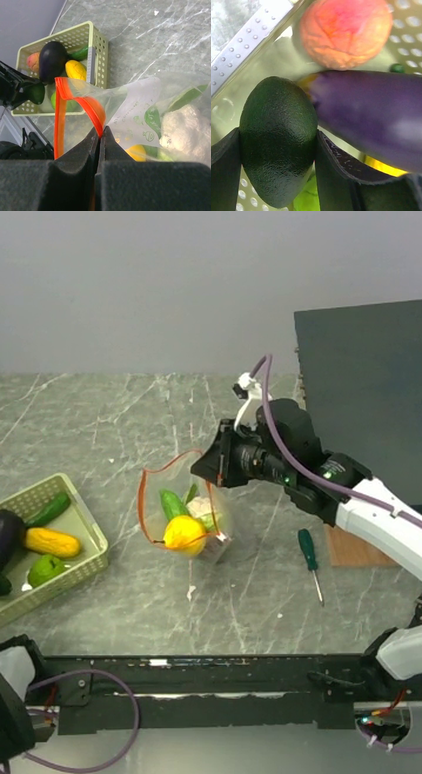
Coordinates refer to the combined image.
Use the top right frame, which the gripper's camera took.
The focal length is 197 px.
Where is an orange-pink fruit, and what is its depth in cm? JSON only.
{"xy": [344, 30], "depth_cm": 11.8}
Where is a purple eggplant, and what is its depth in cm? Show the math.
Location: (396, 118)
Opposite edges: (377, 160), (405, 73)
Size in the image = √((405 - 377)² + (160 - 73)²) = 91 px
Actual size ≈ 6.6 cm
Distance from the camera = focal length · actual size / size in the image = 197 · 6.6 / 91 = 14.3 cm
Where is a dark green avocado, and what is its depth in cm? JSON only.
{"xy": [277, 109], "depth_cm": 12.0}
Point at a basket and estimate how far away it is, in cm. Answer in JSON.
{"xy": [233, 50], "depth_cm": 9.8}
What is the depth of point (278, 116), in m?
0.119
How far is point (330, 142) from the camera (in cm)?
11.4
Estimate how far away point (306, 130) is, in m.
0.124
